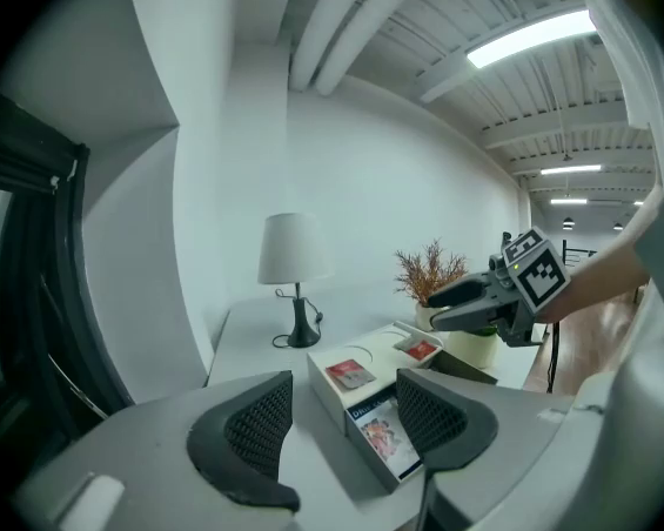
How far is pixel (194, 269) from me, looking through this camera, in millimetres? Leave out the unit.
432
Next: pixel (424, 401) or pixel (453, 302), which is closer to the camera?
pixel (424, 401)
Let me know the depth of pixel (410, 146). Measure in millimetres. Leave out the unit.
1505
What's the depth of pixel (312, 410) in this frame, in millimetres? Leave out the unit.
258
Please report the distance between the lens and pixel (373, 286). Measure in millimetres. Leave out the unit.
1136
